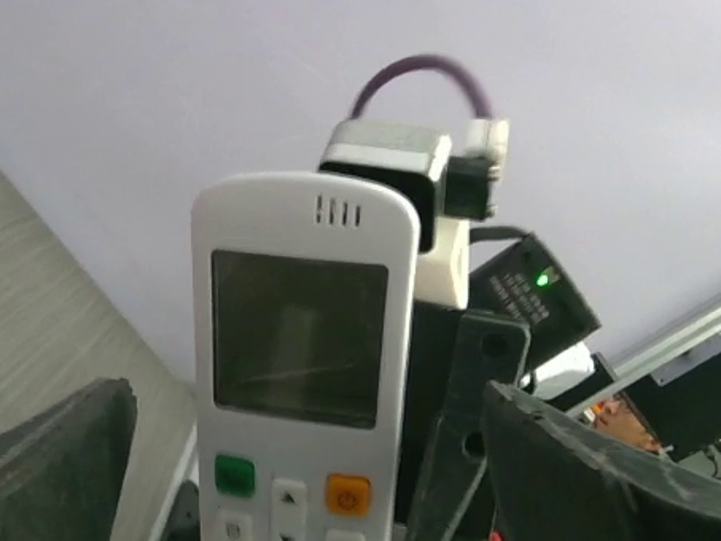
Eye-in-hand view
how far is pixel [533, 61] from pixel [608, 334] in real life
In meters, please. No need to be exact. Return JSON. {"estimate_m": 0.36}
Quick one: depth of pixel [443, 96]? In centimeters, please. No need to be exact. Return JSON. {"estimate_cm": 74}
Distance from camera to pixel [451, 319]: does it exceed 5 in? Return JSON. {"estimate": true}
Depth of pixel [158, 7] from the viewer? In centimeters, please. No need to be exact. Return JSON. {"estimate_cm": 68}
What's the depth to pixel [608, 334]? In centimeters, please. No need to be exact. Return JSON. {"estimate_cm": 84}
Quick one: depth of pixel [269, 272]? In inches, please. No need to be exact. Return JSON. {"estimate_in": 5}
